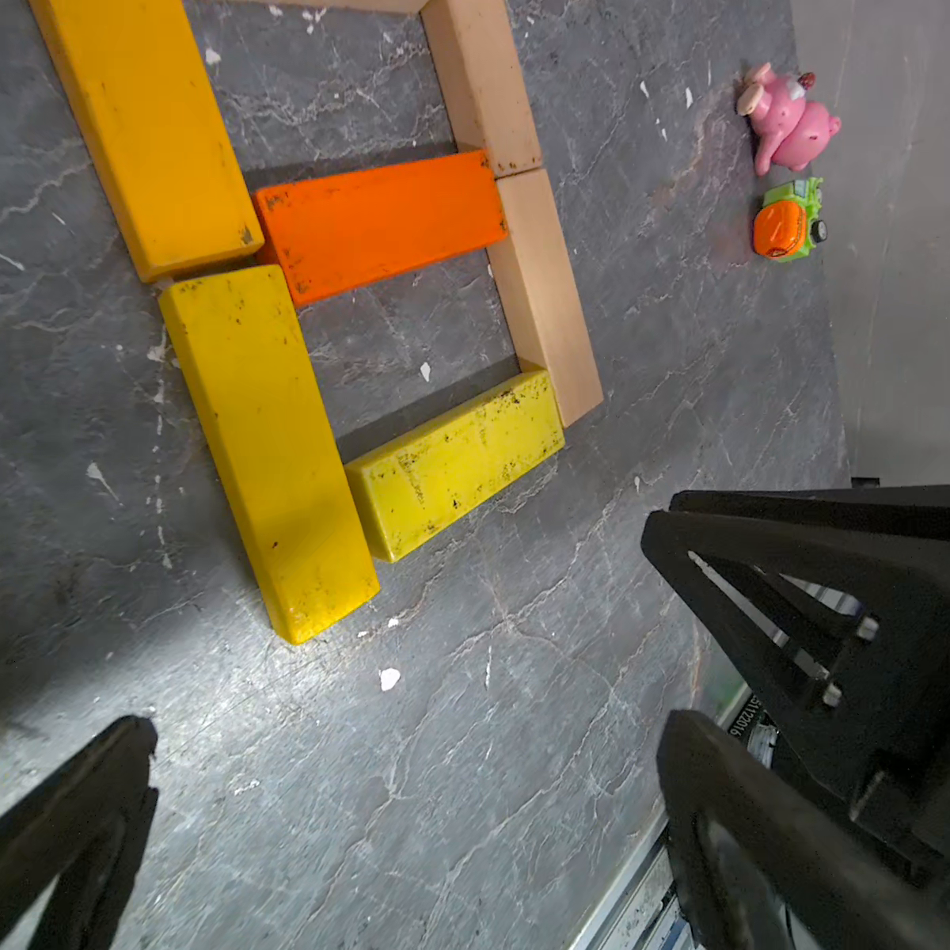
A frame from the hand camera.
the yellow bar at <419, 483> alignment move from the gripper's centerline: right: 0.3 centimetres, up: 0.6 centimetres
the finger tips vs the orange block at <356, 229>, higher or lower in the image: lower
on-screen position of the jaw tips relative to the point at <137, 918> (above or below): above
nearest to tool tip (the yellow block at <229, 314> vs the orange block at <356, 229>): the yellow block
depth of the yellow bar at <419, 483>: 16.5 centimetres
